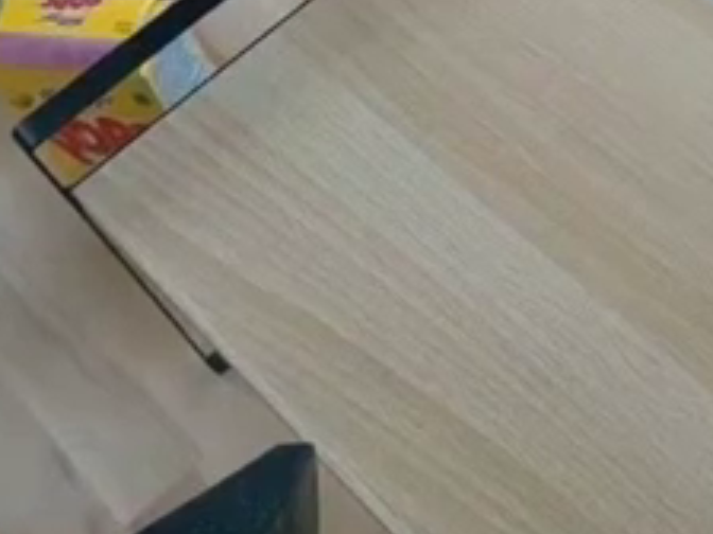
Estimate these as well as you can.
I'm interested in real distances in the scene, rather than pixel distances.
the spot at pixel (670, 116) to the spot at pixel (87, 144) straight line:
253mm
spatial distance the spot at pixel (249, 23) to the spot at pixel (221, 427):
229mm
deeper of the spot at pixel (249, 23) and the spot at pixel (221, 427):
The spot at pixel (249, 23)
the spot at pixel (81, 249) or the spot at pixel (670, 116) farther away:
The spot at pixel (81, 249)
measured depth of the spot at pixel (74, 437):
474mm
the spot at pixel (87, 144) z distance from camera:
456mm
